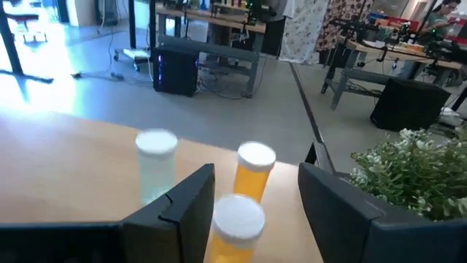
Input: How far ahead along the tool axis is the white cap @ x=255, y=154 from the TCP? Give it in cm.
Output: 5.3
